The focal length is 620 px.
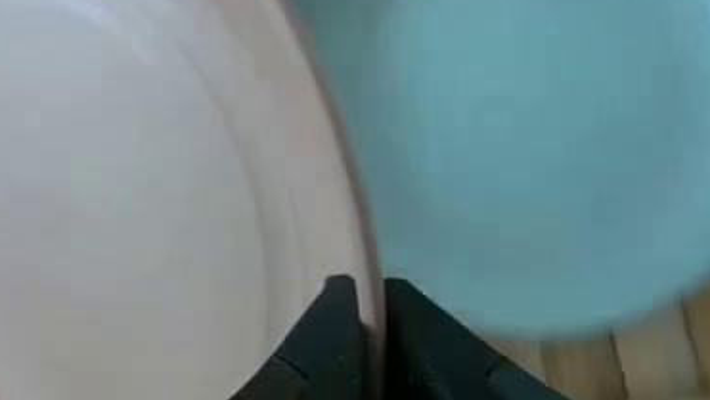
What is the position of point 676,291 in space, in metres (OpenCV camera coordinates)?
(0.120, 0.034, 0.238)

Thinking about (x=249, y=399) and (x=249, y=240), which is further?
(x=249, y=240)

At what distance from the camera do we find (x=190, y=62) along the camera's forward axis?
129 millimetres

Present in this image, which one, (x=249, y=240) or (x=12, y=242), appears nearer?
(x=249, y=240)

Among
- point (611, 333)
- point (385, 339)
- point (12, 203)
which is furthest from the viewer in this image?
point (611, 333)

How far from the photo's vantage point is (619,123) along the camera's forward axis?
256mm

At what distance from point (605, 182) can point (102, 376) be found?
0.658 ft

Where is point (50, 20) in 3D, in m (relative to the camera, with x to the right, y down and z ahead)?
(-0.073, -0.043, 0.143)

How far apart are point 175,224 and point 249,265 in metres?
0.02

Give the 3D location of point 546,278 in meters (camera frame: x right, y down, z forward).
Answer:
(0.076, 0.032, 0.253)

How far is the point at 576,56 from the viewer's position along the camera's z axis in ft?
0.87

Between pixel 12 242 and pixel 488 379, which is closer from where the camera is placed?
pixel 488 379

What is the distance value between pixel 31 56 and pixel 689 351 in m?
0.24

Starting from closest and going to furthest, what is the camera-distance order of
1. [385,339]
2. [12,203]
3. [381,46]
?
[385,339] → [12,203] → [381,46]

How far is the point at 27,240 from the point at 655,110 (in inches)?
9.20

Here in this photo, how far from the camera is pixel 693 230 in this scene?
24.2 cm

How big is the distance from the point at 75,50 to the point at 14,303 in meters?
0.07

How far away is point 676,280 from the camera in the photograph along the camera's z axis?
0.787 ft

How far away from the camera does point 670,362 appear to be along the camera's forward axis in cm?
24.1

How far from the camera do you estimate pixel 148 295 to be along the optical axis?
0.482ft

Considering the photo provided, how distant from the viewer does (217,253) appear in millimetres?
137

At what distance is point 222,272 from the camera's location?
0.449ft

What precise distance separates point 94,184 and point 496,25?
0.632 feet
